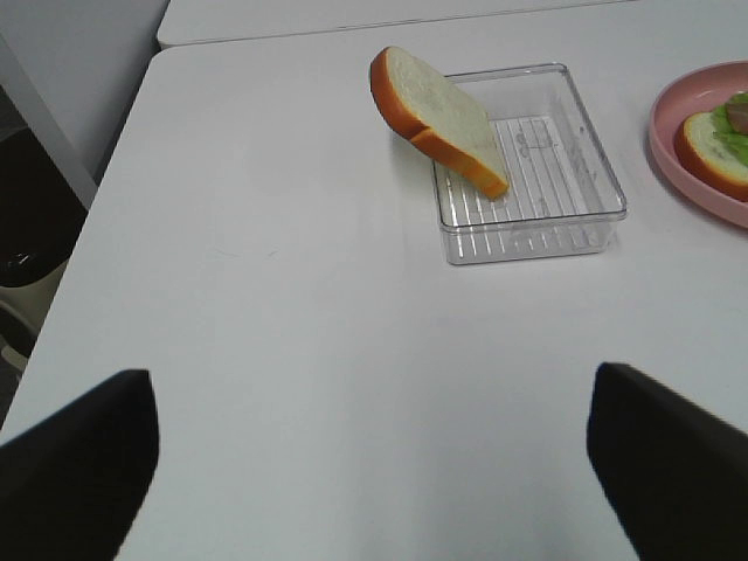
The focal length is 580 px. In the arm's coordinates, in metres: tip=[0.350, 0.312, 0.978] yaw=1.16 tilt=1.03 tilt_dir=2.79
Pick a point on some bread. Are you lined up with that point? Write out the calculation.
Bread: pixel (424, 108)
Spot straight below the gripper: below the image
Error right in the image ≈ 0.029 m
Error up in the image ≈ 0.310 m
Image right, in the arm's axes = (cos(yaw), sin(yaw)) = (cos(1.16), sin(1.16)) = (0.399, 0.917)
Image up, in the arm's axes = (-sin(yaw), cos(yaw)) = (-0.917, 0.399)
Move = error right × image right + error up × image up = 0.029 × (0.399, 0.917) + 0.310 × (-0.917, 0.399) = (-0.273, 0.150) m
New position = tip + move = (0.350, 0.312) + (-0.273, 0.150) = (0.077, 0.462) m
Distance to move = √((-0.273)² + 0.150²) = 0.311 m
Lined up (within 0.02 m)? 0.311 ≥ 0.02, so no
